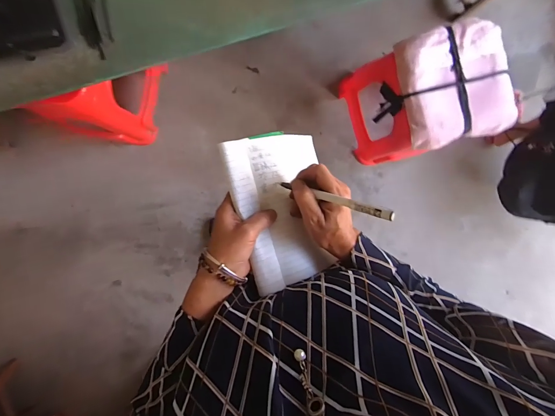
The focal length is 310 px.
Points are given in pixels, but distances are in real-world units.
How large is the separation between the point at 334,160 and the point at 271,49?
1.799 ft

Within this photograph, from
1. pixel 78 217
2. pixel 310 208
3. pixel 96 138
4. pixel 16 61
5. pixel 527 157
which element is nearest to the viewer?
pixel 310 208

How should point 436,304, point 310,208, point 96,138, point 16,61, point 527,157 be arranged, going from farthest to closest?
point 96,138
point 527,157
point 16,61
point 436,304
point 310,208

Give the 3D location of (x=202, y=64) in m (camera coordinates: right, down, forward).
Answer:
(-0.308, -0.591, 1.291)

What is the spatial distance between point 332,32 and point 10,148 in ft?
4.900

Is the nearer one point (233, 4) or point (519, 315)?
point (233, 4)

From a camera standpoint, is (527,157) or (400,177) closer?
(527,157)

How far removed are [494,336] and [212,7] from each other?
31.37 inches

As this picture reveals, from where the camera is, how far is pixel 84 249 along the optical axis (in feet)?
5.255

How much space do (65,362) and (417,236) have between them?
1.840 meters

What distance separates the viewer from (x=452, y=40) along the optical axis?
91.1 centimetres

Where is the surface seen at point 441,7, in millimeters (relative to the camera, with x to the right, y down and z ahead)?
(705, -863, 1352)

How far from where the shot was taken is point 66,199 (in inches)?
59.93

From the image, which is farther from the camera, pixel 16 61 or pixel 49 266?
pixel 49 266

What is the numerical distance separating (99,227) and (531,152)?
190.3cm

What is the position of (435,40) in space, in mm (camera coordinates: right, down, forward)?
(455, -481, 902)

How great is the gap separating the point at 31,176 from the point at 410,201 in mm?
1733

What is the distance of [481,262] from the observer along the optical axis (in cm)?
160.8

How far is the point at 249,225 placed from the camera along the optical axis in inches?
14.53

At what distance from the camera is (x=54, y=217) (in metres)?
1.544

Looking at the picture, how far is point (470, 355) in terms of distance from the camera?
0.257m

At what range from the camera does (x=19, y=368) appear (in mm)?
1518

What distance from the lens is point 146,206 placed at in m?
1.527
